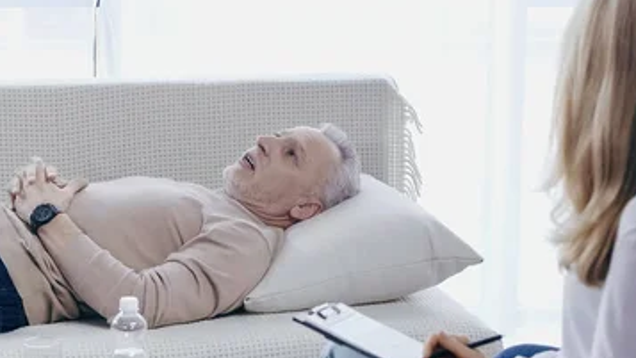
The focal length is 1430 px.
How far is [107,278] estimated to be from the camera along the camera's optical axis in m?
2.56

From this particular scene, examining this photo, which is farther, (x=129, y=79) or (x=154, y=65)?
(x=154, y=65)

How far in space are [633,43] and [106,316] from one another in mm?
1304

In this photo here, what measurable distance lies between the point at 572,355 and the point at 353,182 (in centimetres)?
126

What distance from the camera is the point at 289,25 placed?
162 inches

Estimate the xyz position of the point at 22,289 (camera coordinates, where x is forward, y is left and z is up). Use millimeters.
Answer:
(2629, 545, -203)

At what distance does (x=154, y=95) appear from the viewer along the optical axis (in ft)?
10.1

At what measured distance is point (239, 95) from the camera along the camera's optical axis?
3.12 metres

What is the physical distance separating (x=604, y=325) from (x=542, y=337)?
2.80 metres

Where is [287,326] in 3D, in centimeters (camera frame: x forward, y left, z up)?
(257, 5, -27)

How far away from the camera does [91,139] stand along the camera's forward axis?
10.0 ft

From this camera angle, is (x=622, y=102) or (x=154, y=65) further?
(x=154, y=65)

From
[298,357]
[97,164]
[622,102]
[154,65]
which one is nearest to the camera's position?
[622,102]

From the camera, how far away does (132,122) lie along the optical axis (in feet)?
10.1

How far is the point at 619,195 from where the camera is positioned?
1.55 meters

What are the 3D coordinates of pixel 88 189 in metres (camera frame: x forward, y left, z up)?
(2.84, 0.46, -0.02)

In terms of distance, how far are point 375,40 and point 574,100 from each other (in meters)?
2.59

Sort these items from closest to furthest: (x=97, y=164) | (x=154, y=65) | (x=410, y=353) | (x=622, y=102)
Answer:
(x=622, y=102) → (x=410, y=353) → (x=97, y=164) → (x=154, y=65)

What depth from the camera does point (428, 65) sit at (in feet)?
13.9

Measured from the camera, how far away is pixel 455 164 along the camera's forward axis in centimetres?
432

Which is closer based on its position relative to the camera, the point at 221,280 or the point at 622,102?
the point at 622,102

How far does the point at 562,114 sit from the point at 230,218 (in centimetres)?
119

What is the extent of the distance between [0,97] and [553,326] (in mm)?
2067
